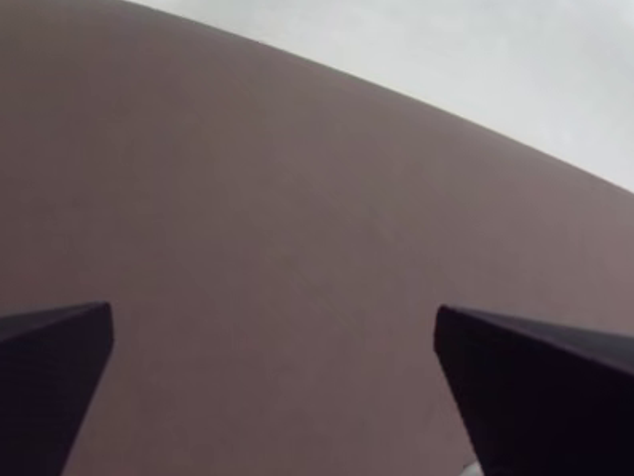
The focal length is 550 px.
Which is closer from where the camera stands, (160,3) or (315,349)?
(315,349)

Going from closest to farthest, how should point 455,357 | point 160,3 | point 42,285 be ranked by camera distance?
point 455,357, point 42,285, point 160,3

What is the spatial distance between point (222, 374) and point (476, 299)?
0.584ft

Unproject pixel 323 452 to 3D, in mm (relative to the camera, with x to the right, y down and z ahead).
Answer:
(5, 110, 268)

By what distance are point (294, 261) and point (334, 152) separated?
0.322 feet

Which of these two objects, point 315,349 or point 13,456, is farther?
point 315,349

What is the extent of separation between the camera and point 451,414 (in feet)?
0.997

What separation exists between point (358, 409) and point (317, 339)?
0.149 feet

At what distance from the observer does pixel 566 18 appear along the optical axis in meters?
0.480

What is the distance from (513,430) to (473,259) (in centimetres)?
30.5

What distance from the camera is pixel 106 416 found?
240 millimetres

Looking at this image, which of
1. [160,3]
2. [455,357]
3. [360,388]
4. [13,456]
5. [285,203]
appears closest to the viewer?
[13,456]

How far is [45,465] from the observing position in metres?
0.077

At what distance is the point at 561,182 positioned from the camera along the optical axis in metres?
0.467

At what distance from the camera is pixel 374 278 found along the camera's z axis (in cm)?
33.8

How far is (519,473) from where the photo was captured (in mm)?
80

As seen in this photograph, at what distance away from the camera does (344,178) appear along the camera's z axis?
37.6 cm

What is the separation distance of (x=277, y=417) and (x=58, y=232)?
0.507ft

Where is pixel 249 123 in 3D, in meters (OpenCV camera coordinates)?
(-0.046, -0.079, 0.373)

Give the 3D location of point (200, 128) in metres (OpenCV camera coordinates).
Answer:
(-0.077, -0.072, 0.355)

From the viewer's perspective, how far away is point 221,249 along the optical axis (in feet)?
1.025

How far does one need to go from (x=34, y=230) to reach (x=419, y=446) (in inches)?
9.55

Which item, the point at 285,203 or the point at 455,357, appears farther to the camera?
the point at 285,203
